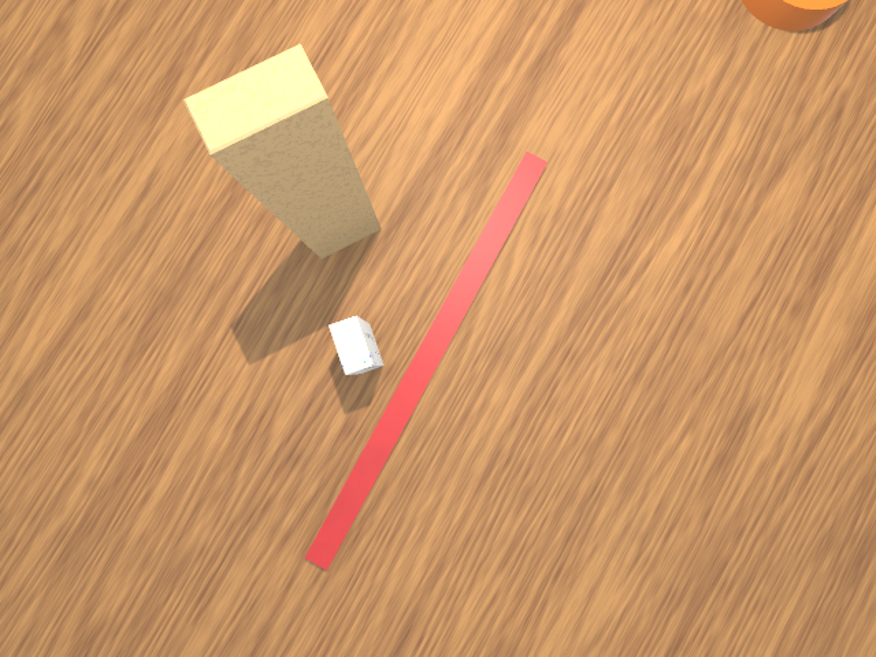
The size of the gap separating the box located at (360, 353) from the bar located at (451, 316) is 1.4 cm.
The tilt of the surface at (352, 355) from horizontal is 0°.
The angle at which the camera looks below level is 86°.
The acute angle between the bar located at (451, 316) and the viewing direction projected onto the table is 27°.
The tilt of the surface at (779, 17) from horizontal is 90°.
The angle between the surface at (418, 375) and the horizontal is 0°.
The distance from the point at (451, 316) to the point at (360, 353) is 6.9 cm.
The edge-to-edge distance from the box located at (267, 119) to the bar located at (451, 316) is 5.6 cm.
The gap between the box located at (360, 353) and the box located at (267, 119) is 4.8 cm.
